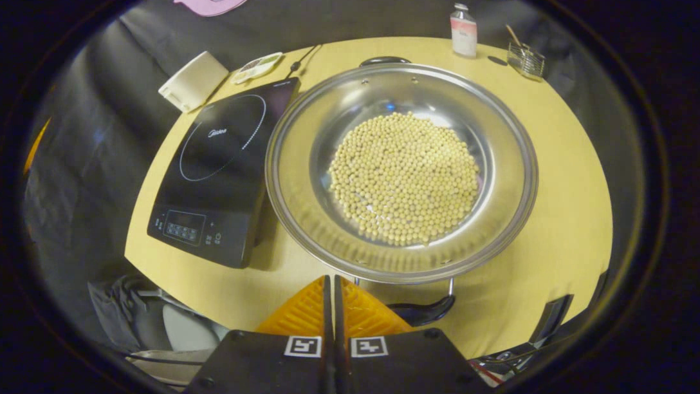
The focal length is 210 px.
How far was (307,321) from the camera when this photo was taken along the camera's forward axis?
0.082 meters

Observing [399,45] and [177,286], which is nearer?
[177,286]

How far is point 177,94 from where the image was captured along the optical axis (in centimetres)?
35.6

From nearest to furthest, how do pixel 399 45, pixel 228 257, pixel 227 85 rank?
1. pixel 228 257
2. pixel 399 45
3. pixel 227 85

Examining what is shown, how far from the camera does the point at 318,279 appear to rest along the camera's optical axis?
0.418ft

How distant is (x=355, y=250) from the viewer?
7.19 inches

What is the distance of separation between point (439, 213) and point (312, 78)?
39.2 centimetres

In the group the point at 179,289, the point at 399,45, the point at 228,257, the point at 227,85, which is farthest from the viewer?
the point at 227,85

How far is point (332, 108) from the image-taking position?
241 millimetres

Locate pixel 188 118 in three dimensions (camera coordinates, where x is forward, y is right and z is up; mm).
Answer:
(447, -493, 281)

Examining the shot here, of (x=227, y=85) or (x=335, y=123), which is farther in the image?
(x=227, y=85)

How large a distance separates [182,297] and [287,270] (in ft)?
0.747

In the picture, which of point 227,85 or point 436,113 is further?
point 227,85

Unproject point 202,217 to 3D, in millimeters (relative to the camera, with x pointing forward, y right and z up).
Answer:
(208, -182, -29)

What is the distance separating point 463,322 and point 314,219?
20.7cm

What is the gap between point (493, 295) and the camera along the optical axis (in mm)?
160

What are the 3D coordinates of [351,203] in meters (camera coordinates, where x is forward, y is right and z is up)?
(0.230, 0.002, -0.008)

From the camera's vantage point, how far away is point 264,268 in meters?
0.221

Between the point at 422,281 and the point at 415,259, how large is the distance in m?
0.034

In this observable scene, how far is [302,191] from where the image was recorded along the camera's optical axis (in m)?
0.212

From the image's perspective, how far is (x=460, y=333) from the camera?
15.1 cm

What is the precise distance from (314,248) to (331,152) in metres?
0.147

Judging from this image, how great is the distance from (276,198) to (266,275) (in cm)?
11.6
